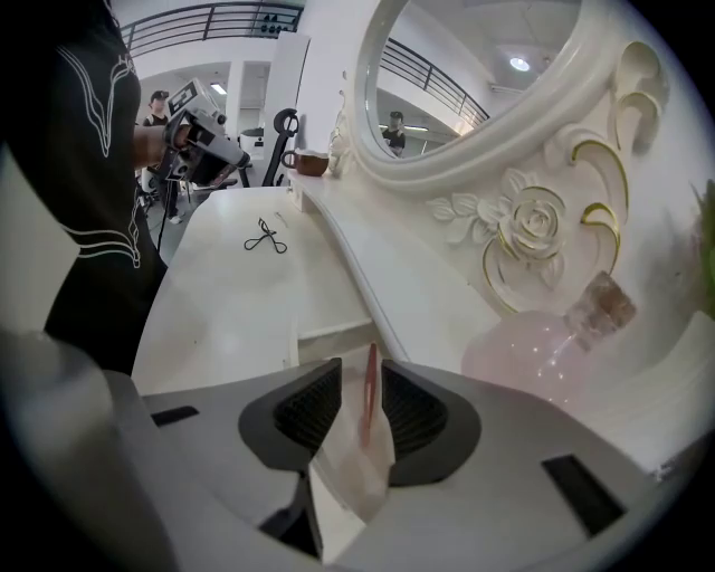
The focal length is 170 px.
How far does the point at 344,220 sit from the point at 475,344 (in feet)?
0.76

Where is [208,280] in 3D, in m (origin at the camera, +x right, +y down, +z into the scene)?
(-0.240, 0.000, 0.213)

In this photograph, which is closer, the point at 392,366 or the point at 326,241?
the point at 392,366

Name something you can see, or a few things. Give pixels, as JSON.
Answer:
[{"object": "slim red stick", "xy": [369, 388]}]

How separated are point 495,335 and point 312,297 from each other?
0.765 feet

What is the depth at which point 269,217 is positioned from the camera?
0.39 meters

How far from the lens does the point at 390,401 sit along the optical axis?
9.6cm

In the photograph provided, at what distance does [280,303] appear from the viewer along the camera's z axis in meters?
0.22

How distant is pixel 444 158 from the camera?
0.16 m

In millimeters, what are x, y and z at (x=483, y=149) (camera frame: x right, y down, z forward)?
(125, -135, 122)

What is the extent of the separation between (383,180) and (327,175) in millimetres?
275

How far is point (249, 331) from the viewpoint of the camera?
7.14 inches

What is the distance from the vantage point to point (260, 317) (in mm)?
198

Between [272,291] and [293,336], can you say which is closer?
[293,336]

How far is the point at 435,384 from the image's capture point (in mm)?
72

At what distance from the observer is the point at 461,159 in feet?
0.48

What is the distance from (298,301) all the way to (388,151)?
13.20 inches

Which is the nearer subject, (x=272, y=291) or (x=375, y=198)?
(x=272, y=291)
